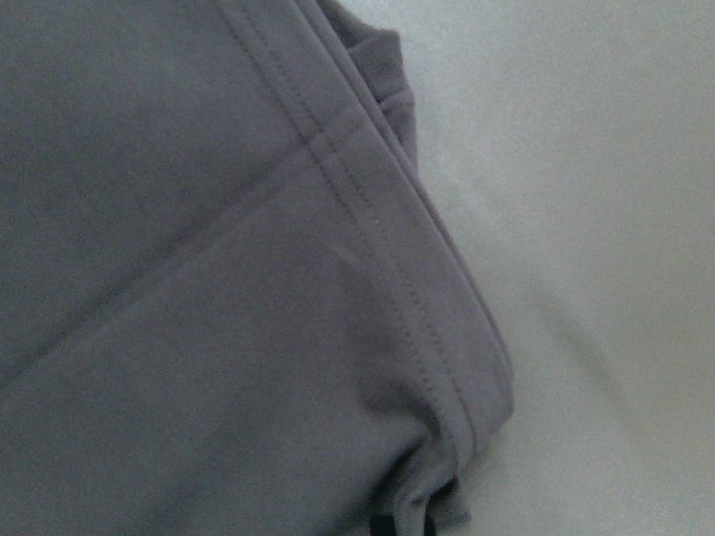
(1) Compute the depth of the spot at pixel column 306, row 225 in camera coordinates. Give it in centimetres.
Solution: 15.8 cm from the camera.
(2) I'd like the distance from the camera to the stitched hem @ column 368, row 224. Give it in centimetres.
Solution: The depth is 15.7 cm.
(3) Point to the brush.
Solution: I can't answer that: there isn't a brush in the photo.
